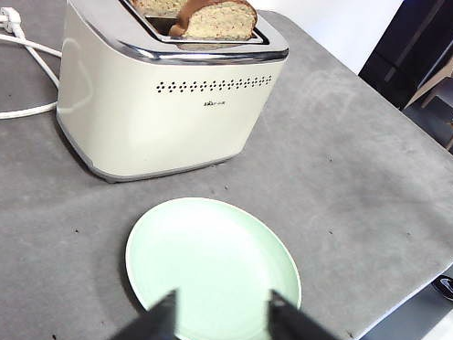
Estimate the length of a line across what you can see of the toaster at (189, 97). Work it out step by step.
True size ≈ 24.7 cm
Edges: (59, 85), (263, 105)
Size in the image = sqrt((263 - 59)^2 + (105 - 85)^2) = 205 px
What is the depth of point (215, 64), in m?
0.432
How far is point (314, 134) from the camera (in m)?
0.766
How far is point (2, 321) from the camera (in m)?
0.356
